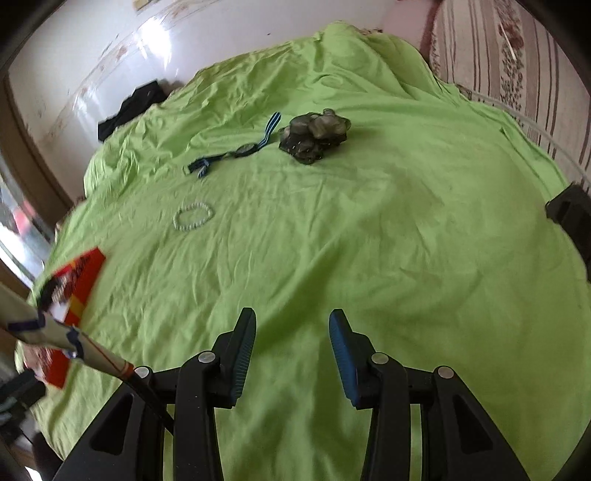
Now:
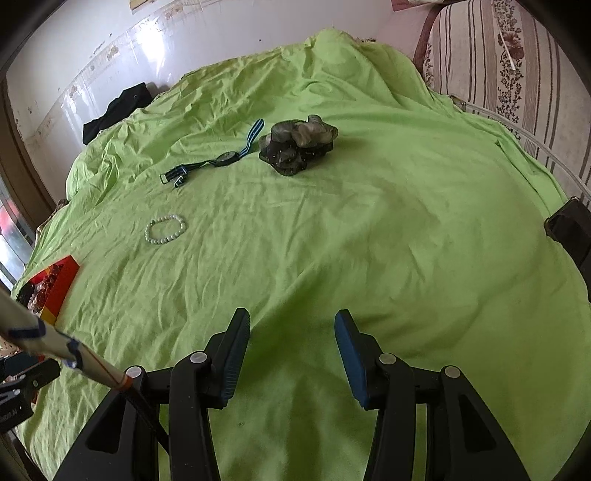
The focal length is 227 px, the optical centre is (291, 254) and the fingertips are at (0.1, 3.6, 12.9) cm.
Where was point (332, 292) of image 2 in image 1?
[350, 263]
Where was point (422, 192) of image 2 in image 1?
[428, 177]
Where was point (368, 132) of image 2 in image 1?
[378, 122]
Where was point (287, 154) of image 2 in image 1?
[305, 145]
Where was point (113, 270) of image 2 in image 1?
[143, 257]
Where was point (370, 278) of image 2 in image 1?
[382, 251]
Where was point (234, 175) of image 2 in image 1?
[256, 165]
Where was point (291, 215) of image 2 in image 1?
[312, 199]
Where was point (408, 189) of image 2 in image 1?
[415, 174]
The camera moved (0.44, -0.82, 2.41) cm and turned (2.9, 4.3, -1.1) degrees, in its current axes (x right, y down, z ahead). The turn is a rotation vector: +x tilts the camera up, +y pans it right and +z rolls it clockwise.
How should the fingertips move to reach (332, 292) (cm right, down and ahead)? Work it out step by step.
Same point in image 1: (350, 263)
Lens distortion: small
With the camera's turn undone = (350, 263) rotated by (-2.9, -4.3, 1.1) degrees = (332, 275)
Disparity in y = 275 - 292 = -17 px
Pixels from centre = 275 - 254 = 21 px
Depth = (focal length · move down - pixels from centre · move ahead) / disparity = (227 · (-0.82) - 21 · 2.41) / (-17) = (-186.14 - 50.61) / (-17) = -236.75 / (-17) = 13.9 cm
Right of the camera = (x - centre x) · depth / focal length = (332 - 291) · 13.9 / 227 = 2.5 cm
Down from the camera = (y - centre y) · depth / focal length = (292 - 254) · 13.9 / 227 = 2.3 cm
Offset = (right, down, depth) - fingertips = (2.5, 2.3, 13.9) - (0.1, 3.6, 12.9) = (2.4, -1.3, 1.0) cm
Is that point where the fingertips would close? maybe
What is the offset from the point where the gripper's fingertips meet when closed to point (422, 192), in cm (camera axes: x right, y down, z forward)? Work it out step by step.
Same point in image 1: (428, 177)
Lens distortion: too large to triangulate
Estimated depth ≈ 18.0 cm
Right of the camera ≈ 12.1 cm
Down from the camera ≈ -5.7 cm
Offset = (right, down, depth) - fingertips = (12.1, -5.7, 18.0) - (0.1, 3.6, 12.9) = (12.0, -9.3, 5.1) cm
Is that point where the fingertips would close? no
